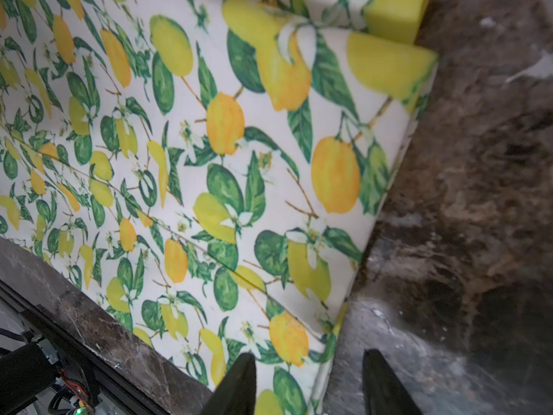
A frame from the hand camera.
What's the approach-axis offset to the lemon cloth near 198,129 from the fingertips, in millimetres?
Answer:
~55 millimeters
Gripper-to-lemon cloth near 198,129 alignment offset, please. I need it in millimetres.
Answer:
left: 50 millimeters / up: 69 millimeters
